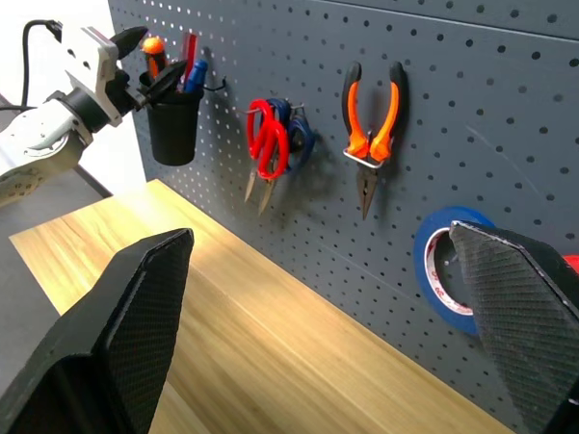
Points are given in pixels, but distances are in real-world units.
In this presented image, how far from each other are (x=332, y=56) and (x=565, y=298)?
36.6 cm

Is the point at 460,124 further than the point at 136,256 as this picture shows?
Yes

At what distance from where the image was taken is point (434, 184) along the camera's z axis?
365 mm

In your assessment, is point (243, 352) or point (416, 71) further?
point (243, 352)

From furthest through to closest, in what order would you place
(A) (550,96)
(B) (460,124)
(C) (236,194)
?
(C) (236,194), (B) (460,124), (A) (550,96)

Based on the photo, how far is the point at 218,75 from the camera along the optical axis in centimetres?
52.8

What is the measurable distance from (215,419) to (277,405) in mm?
73

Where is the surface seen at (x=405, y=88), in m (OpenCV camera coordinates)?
(0.104, -0.116, 0.339)

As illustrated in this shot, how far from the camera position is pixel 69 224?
70.9cm

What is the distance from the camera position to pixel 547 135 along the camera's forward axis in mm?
283

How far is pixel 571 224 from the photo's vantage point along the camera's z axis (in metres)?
0.297

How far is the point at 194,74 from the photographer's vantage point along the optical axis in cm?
49.2

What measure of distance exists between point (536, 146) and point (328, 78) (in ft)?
0.683

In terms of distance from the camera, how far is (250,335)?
52.6cm

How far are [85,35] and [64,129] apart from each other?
0.314ft

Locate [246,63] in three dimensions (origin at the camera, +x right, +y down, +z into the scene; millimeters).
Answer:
(-54, -196, 478)

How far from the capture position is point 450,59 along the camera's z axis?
1.009ft

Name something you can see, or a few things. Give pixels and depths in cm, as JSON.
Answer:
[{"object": "black cup", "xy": [173, 127], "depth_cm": 50.0}]
